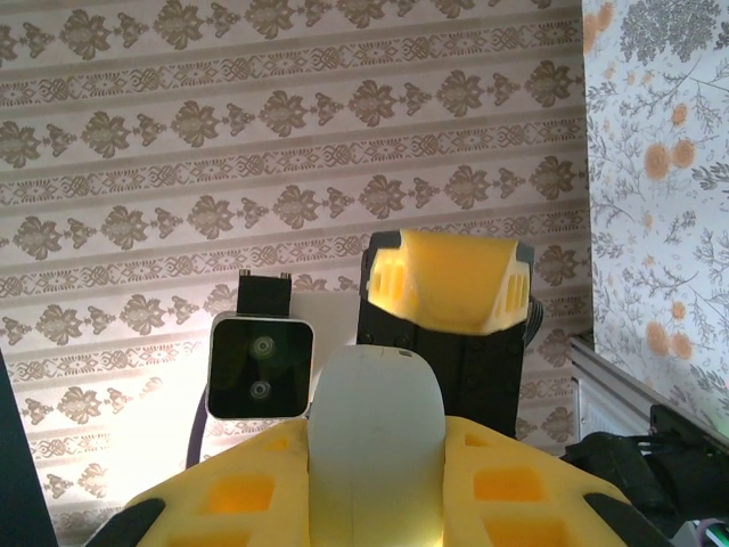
**Question:** How far away from the viewer does point 636,252 sit? Report lengths in cm.
**Answer:** 53.9 cm.

**Question:** What distance separates point 257,411 from the camera? Report lengths in cm.
**Answer:** 17.9 cm.

**Question:** How far does point 660,384 lie from the point of view of this shot? Report lengths in cm.
**Answer:** 52.2 cm.

**Question:** Tell me the distance between the camera and point 81,511. Report lengths in cm.
**Answer:** 79.1 cm.

**Question:** i need the depth for point 435,163
Report lengths in cm.
**Answer:** 69.5 cm.

**Question:** For this image, determine the depth of point 704,405. Report lengths in cm.
**Answer:** 45.4 cm.

**Question:** Estimate, in the real 3D scene, the distance from point 435,163 to point 636,252. Report lengths in cm.
**Answer:** 30.8 cm.

**Question:** How far is point 324,460 to point 660,384? Report lengths in cm.
**Answer:** 58.0 cm.

